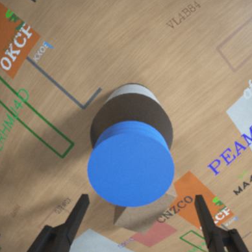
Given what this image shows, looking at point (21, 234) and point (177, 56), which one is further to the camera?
point (21, 234)

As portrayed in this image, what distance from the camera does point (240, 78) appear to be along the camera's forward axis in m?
0.15

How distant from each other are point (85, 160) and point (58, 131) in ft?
0.14

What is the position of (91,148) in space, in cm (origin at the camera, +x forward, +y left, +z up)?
(17.9, 3.4, -2.2)

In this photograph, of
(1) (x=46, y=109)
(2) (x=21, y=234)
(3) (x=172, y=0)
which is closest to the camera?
(3) (x=172, y=0)

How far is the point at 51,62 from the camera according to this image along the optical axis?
15.4 centimetres

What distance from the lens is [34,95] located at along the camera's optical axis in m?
0.16

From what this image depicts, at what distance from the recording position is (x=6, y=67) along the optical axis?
0.15 m

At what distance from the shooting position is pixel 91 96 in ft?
0.53

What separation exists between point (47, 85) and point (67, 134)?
0.05 m

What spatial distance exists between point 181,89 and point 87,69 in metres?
0.08

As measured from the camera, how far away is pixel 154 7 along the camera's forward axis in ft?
0.45

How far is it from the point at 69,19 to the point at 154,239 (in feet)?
0.92

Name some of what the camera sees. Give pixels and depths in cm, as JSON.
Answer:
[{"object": "box", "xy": [144, 213], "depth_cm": 16.8}, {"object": "bottle", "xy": [131, 148], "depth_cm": 5.7}]

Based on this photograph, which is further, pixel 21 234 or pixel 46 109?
pixel 21 234

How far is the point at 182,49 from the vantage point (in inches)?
5.76

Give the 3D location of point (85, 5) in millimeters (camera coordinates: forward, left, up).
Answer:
(137, 38, 107)

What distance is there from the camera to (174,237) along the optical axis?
0.717 feet
